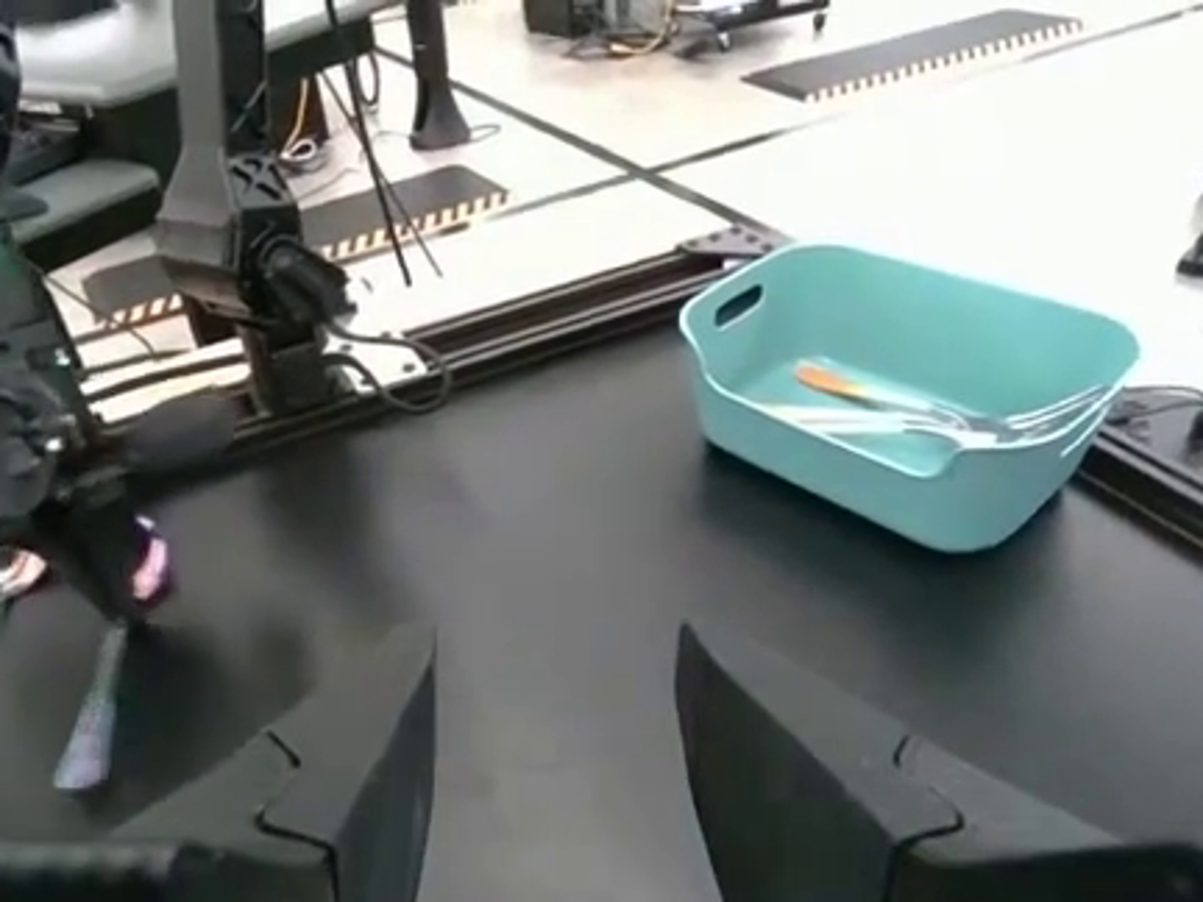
The teal bin less wide than 400 millimetres?
Answer: yep
